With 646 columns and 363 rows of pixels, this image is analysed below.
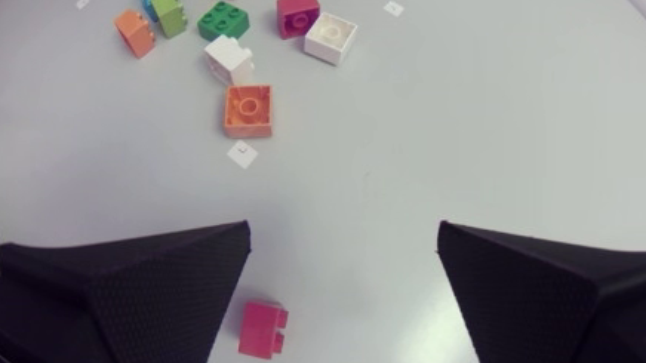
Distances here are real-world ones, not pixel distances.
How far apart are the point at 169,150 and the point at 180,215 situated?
1.96 inches

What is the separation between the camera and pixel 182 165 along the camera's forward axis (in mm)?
229

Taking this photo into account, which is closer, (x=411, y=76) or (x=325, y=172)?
(x=325, y=172)

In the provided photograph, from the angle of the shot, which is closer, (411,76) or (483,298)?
(483,298)

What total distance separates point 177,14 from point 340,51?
5.63 inches

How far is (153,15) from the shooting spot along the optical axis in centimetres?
25.5

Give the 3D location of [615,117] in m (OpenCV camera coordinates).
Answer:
(0.332, -0.062, 0.271)

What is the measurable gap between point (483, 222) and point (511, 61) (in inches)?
6.63

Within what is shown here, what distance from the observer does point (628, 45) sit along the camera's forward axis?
0.317 m

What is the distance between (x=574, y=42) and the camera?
29.9 cm

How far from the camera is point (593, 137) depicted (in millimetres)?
261

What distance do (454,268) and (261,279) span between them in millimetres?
140

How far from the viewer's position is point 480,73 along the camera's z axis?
0.885 ft

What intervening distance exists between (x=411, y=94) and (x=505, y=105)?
91 millimetres

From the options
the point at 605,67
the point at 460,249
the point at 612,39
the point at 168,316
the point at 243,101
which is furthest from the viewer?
the point at 612,39

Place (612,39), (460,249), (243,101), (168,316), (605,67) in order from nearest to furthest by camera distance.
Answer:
(168,316)
(460,249)
(243,101)
(605,67)
(612,39)

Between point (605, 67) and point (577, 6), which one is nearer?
point (605, 67)

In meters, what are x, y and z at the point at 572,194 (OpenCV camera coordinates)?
(0.221, 0.019, 0.241)

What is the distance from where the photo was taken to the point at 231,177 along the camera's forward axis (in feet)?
0.754

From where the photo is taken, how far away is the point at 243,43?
262 millimetres

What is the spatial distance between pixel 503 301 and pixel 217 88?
0.788ft

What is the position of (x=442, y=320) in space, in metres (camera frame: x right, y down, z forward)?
(0.080, 0.099, 0.209)

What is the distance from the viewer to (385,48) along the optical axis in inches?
10.60
